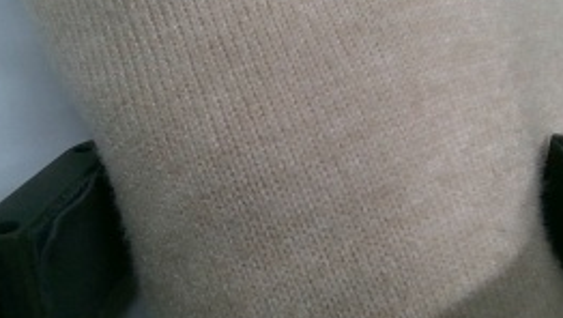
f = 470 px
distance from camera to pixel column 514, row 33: 3.3 inches
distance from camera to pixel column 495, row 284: 2.7 inches
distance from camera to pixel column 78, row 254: 2.8 inches
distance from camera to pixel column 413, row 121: 2.5 inches
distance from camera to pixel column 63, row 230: 2.7 inches
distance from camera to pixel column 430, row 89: 2.6 inches
